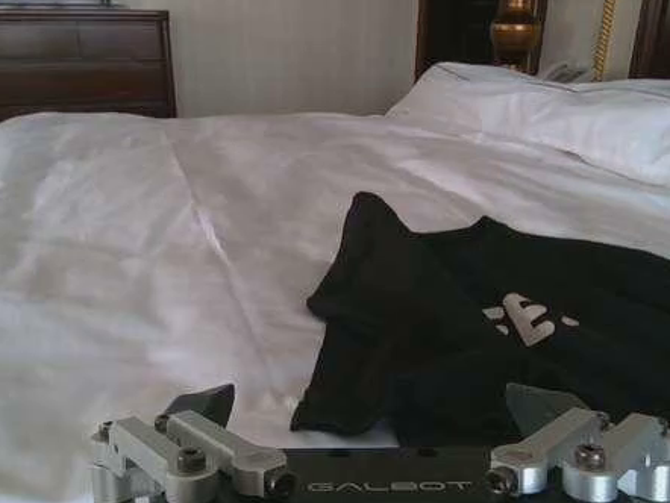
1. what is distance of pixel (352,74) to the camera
3.670m
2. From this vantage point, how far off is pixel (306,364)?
0.447m
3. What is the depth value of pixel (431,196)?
0.851m
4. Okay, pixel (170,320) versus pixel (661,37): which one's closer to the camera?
pixel (170,320)
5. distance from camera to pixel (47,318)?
0.503m
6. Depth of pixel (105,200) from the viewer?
0.820m
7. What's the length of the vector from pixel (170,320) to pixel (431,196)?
0.465m
